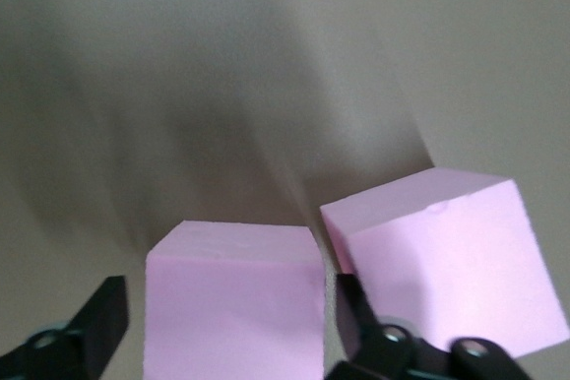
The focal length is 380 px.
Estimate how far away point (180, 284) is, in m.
0.12
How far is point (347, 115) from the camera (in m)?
0.19
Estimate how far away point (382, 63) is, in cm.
18.8
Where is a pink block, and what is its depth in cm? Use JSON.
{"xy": [439, 244], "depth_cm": 12.6}
